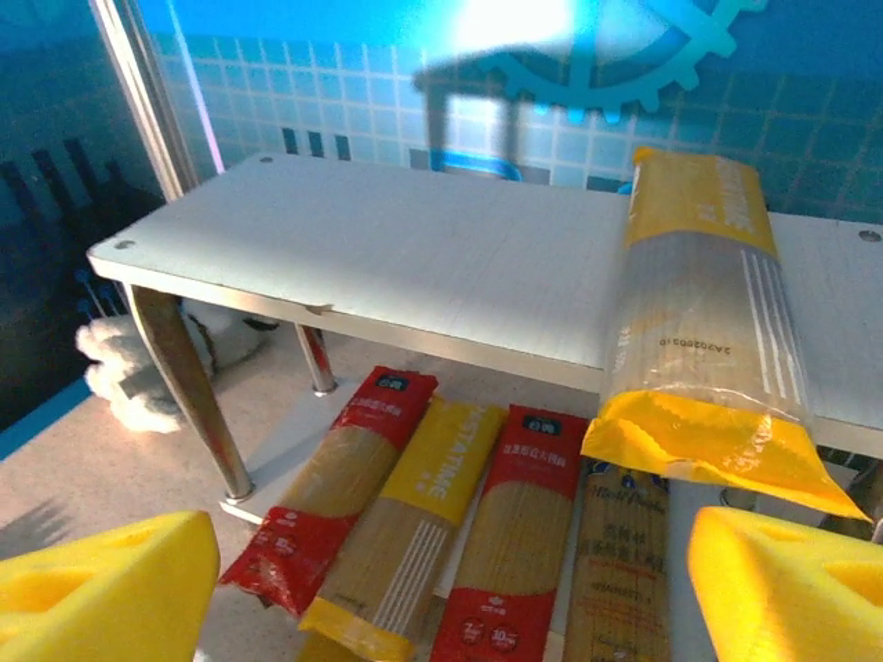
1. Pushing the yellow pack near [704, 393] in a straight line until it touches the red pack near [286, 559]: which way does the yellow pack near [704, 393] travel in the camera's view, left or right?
left
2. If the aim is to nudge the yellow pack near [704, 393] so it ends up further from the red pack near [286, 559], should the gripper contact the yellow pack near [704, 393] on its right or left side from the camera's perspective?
left
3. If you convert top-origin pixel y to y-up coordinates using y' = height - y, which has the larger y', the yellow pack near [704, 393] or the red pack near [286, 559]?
the yellow pack
